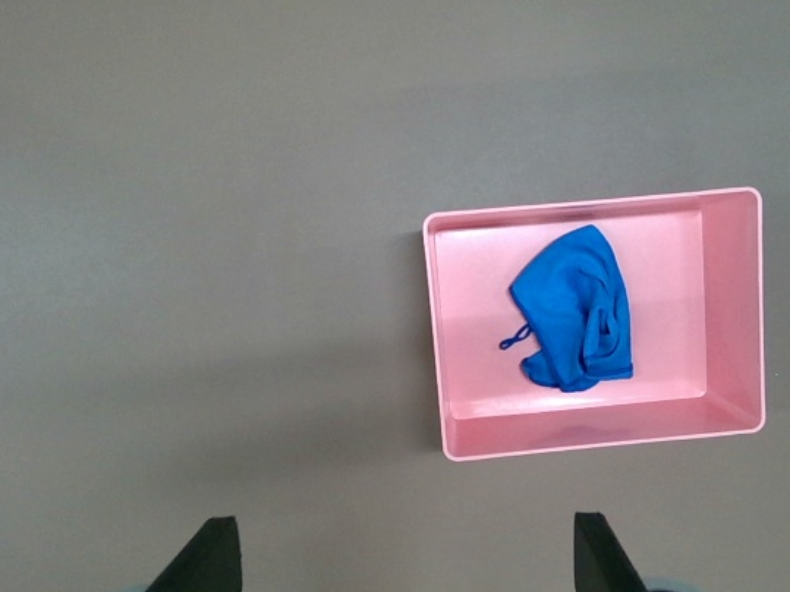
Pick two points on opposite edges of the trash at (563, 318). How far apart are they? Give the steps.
Actual size ≈ 16.3 cm
Opposite edges: (544, 248), (584, 389)
Size in the image = √((584 - 544)² + (389 - 248)²) = 147 px
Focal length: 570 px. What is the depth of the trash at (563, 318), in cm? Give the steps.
Distance = focal length · actual size / size in the image = 570 · 16.3 / 147 = 63.2 cm
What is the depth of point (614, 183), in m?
0.626
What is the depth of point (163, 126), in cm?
60.9
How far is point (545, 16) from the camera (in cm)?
60.2
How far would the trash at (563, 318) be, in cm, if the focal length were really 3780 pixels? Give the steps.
Distance = focal length · actual size / size in the image = 3780 · 16.3 / 147 = 419.1 cm
